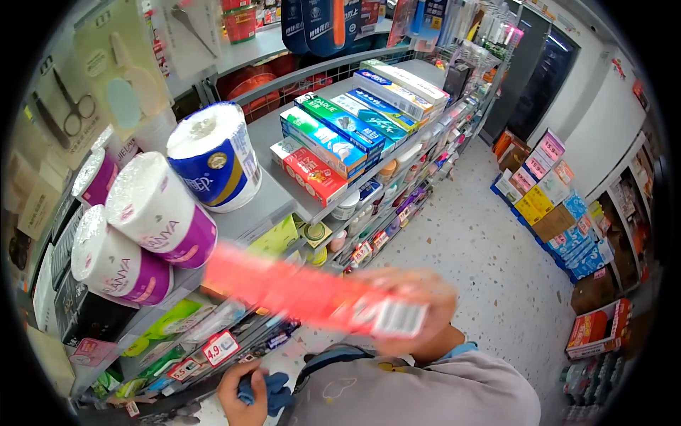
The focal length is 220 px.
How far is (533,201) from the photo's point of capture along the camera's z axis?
58.20 inches

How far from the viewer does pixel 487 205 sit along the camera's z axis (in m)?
1.82

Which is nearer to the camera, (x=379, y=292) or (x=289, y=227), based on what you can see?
(x=379, y=292)

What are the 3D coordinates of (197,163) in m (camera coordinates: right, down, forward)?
(-0.141, -0.048, 0.185)

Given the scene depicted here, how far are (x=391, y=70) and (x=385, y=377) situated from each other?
2.141 ft

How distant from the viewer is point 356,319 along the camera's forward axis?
0.14 m

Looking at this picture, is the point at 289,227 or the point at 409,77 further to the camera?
the point at 409,77

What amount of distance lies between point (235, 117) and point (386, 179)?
0.42 metres

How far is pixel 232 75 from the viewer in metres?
0.45

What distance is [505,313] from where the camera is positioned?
1.30m

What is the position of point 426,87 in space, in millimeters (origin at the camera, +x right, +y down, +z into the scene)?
(217, -299, 437)

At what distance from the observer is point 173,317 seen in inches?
8.72

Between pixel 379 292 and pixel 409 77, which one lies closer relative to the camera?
pixel 379 292

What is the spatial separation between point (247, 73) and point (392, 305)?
626mm

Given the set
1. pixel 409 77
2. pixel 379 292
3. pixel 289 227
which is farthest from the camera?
pixel 409 77

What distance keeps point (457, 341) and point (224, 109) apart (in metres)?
0.51

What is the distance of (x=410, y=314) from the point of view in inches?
5.46

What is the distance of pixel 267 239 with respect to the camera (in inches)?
11.60

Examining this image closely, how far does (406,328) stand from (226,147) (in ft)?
0.75

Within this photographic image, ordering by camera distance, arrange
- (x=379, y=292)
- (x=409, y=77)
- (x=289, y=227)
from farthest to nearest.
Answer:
(x=409, y=77) → (x=289, y=227) → (x=379, y=292)

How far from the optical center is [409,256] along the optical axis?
61.54 inches

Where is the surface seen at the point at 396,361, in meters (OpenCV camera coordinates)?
(0.117, 0.298, 0.346)

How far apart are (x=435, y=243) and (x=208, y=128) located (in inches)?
68.63
